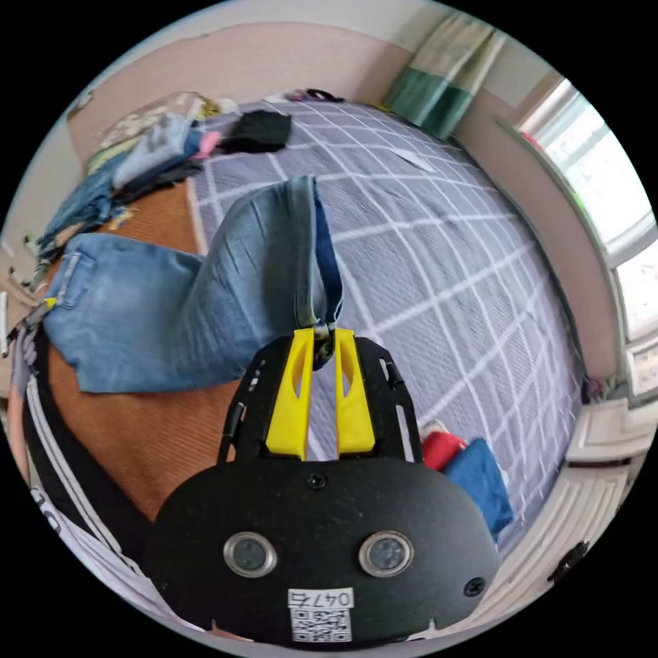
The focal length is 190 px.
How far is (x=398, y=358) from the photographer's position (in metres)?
0.349

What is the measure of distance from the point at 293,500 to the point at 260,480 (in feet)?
0.037

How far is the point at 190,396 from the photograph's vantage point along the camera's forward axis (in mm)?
260

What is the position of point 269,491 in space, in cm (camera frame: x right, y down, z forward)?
(-1.7, 4.4, 4.1)

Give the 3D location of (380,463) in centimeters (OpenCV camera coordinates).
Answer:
(1.5, 3.9, 4.9)

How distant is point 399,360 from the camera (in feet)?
1.145

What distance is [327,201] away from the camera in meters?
0.386

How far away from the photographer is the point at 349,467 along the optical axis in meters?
0.048

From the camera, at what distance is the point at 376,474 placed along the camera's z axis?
0.151 ft

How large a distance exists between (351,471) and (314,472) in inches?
0.43

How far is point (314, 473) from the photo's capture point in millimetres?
47

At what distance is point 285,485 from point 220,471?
0.84 inches

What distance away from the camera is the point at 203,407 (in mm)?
256

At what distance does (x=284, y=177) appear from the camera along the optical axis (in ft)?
1.242

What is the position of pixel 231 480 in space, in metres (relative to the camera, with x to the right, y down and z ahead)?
(-0.030, 0.043, 0.043)
